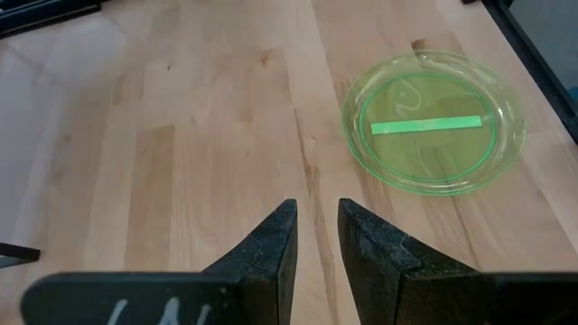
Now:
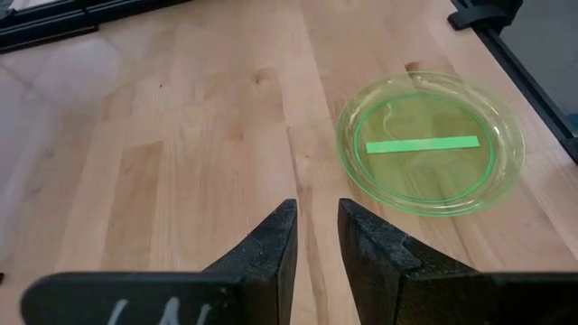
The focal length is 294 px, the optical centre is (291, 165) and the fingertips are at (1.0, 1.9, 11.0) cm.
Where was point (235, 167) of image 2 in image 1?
[245, 149]
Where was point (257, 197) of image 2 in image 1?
[268, 177]
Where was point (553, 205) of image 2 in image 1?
[549, 183]
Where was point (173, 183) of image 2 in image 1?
[187, 166]
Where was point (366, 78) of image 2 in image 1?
[372, 57]
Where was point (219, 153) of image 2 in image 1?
[230, 135]
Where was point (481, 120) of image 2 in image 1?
[485, 100]
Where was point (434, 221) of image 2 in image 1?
[435, 200]
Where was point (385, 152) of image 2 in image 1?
[389, 132]
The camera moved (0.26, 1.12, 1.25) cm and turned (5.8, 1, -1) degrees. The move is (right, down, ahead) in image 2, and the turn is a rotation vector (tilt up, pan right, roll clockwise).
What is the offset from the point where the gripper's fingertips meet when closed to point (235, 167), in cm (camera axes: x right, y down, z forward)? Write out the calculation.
In image 1: (245, 149)
Lens distortion: small
With the camera's turn undone = (245, 149) rotated by (-5.8, -1, 1) degrees = (240, 178)
Shift in y = 178 - 167 = 11 px
Pixels from centre = 178 - 165 = 13 px
Depth = (focal length * move down - pixels from centre * move ahead) / shift = (294 * 1.12 - 13 * 1.25) / 11 = (329.28 - 16.25) / 11 = 313.03 / 11 = 28.5 cm
Right of the camera = (x - centre x) * depth / focal length = (235 - 291) * 28.5 / 294 = -5.4 cm
Down from the camera = (y - centre y) * depth / focal length = (167 - 165) * 28.5 / 294 = 0.2 cm
From the fingertips = (right, down, depth) - fingertips = (-5.4, 0.2, 28.5) - (1.0, 1.9, 11.0) = (-6.4, -1.7, 17.5) cm
Between the fingers? no
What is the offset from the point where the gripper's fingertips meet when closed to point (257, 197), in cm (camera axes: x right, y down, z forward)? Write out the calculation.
In image 1: (268, 177)
Lens distortion: small
With the camera's turn undone = (268, 177) rotated by (-5.8, -1, 1) degrees = (262, 207)
Shift in y = 207 - 197 = 10 px
Pixels from centre = 207 - 165 = 42 px
Depth = (focal length * move down - pixels from centre * move ahead) / shift = (294 * 1.12 - 42 * 1.25) / 10 = (329.28 - 52.5) / 10 = 276.78 / 10 = 27.7 cm
Right of the camera = (x - centre x) * depth / focal length = (257 - 291) * 27.7 / 294 = -3.2 cm
Down from the camera = (y - centre y) * depth / focal length = (197 - 165) * 27.7 / 294 = 3.0 cm
From the fingertips = (right, down, depth) - fingertips = (-3.2, 3.0, 27.7) - (1.0, 1.9, 11.0) = (-4.2, 1.1, 16.7) cm
Between the fingers? no
